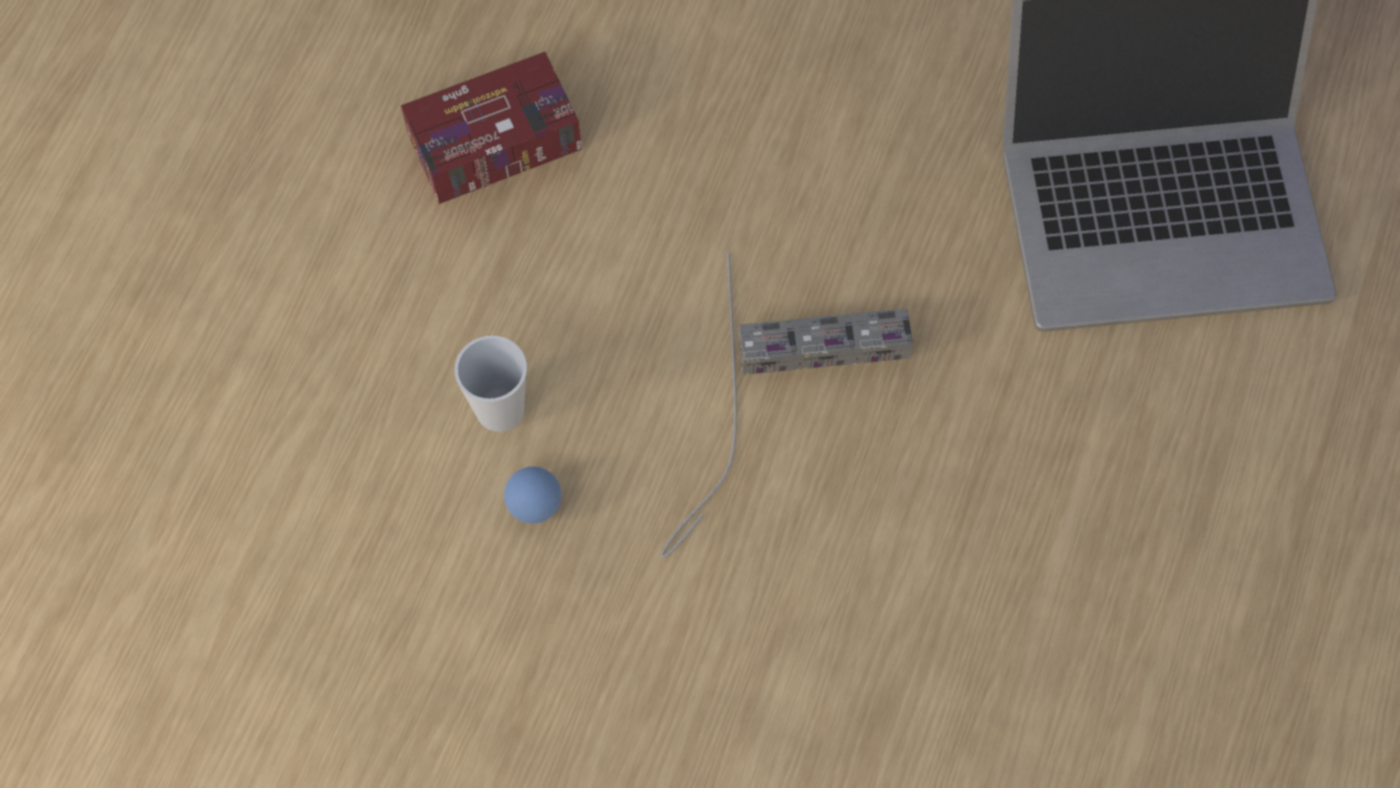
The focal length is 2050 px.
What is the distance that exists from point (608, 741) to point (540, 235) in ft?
1.803

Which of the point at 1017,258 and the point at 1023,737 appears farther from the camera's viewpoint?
the point at 1017,258

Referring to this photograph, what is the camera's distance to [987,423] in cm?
208.7

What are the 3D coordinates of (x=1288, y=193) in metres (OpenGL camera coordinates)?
(0.626, 0.213, -2.178)

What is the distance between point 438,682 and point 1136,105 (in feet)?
3.099

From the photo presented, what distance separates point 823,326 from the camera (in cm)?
208.7

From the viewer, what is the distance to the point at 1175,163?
7.187ft

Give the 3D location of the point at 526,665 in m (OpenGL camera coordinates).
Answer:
(-0.168, -0.264, -1.988)

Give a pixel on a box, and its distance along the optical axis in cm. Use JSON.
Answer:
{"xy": [492, 127], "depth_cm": 215.1}

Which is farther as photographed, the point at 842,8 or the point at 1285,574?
the point at 842,8

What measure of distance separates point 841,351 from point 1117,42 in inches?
17.02

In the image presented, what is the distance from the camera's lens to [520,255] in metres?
2.162

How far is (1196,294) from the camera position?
2131 millimetres

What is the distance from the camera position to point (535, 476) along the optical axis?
6.582 feet

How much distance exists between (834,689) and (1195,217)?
64.2 centimetres

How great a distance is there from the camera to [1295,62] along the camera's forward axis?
7.073 feet

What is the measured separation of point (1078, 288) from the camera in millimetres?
2134

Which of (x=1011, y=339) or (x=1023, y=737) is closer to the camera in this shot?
(x=1023, y=737)
